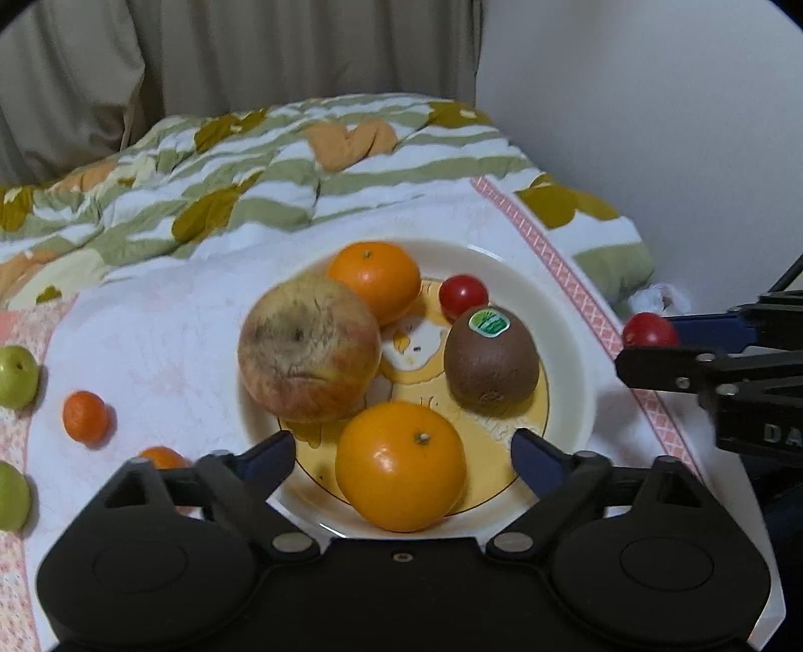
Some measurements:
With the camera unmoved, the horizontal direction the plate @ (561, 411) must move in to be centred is left.
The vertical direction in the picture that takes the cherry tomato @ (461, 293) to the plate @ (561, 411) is down.
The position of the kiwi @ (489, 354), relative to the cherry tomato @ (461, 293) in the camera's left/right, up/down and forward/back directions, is 1 cm right, 4 cm down and 4 cm back.
